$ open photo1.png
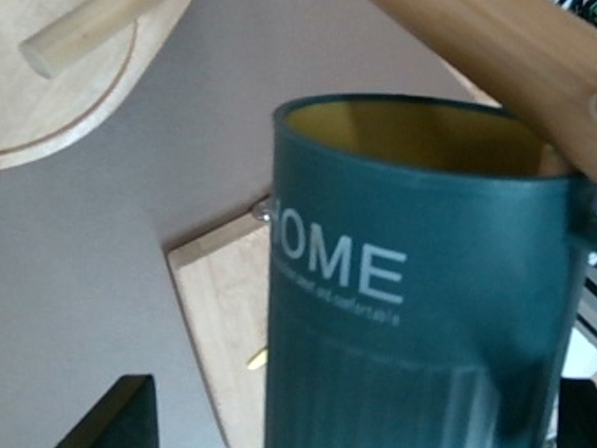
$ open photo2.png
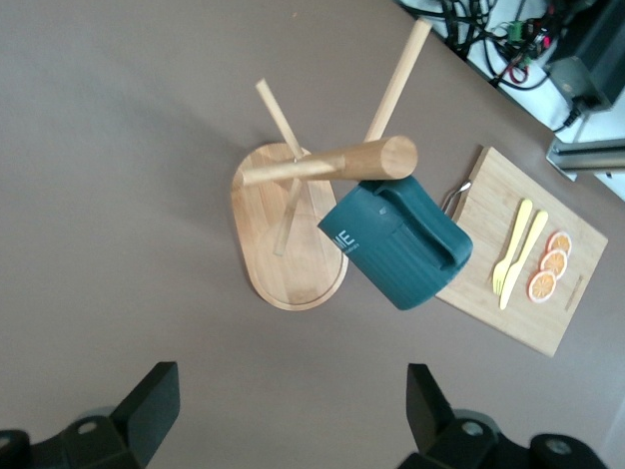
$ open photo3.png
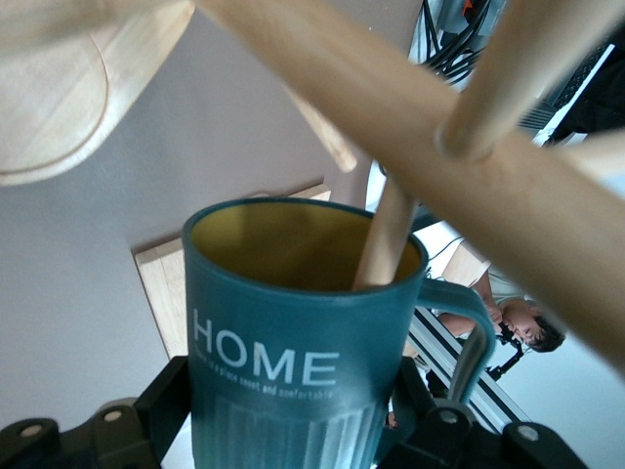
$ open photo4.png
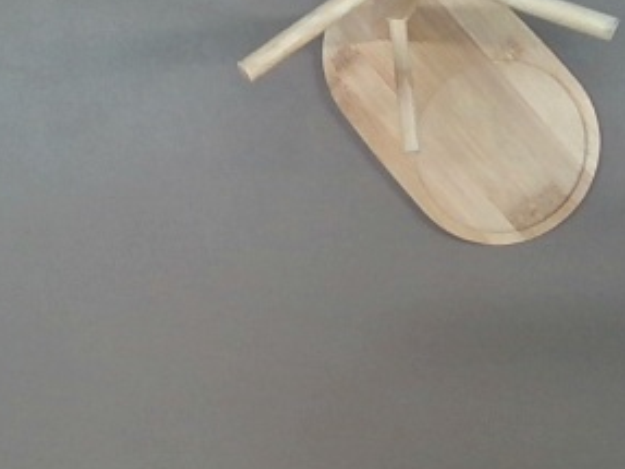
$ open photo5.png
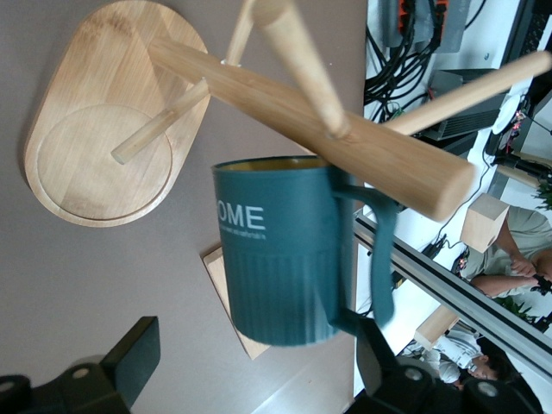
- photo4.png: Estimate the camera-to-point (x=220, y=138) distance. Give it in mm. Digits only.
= 606
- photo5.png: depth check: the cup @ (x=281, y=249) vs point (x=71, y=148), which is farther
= point (x=71, y=148)
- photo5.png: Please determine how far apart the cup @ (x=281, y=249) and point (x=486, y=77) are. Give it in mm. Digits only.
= 126
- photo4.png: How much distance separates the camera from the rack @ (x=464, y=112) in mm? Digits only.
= 591
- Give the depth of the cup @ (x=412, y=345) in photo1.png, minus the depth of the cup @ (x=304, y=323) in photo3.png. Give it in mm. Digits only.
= 49
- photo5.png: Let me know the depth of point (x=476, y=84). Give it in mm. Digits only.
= 154
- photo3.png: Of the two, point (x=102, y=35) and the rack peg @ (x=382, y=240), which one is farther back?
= point (x=102, y=35)
